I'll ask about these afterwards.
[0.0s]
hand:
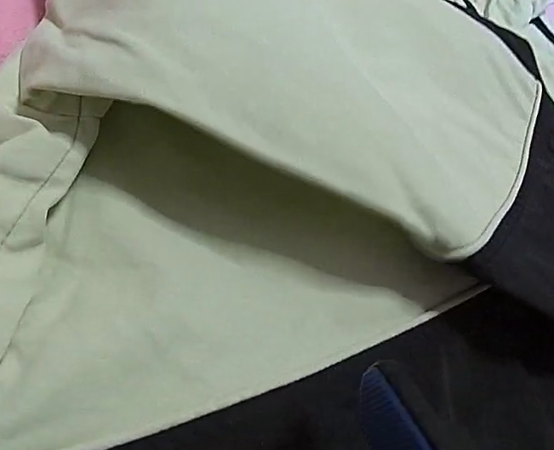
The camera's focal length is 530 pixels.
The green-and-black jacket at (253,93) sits 156 mm from the camera.
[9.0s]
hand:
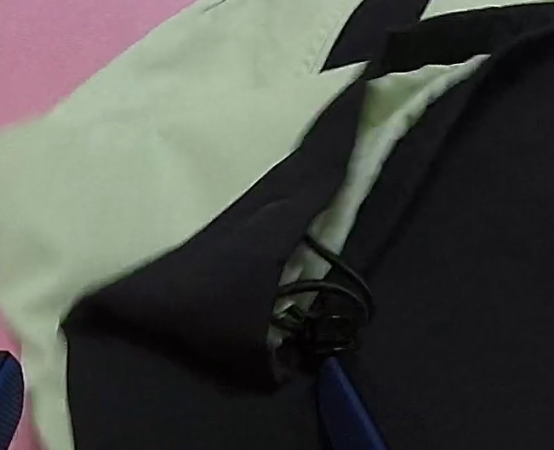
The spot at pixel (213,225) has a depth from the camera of 128 mm.
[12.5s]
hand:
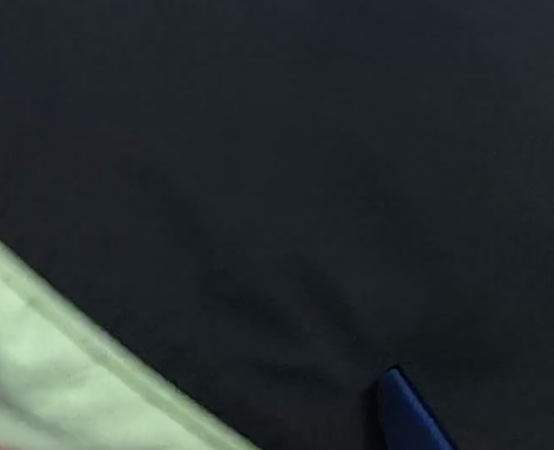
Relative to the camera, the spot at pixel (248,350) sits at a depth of 115 mm.
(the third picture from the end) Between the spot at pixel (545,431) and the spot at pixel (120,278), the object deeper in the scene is the spot at pixel (545,431).
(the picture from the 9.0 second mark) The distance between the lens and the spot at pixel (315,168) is 133 mm.
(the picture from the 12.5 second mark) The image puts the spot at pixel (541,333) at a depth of 133 mm.
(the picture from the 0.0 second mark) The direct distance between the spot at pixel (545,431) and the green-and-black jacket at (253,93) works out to 173 mm.
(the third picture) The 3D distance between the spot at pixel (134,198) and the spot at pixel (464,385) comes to 96 mm.
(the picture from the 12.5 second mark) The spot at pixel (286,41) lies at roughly 153 mm from the camera.
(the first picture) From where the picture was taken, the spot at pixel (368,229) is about 187 mm away.
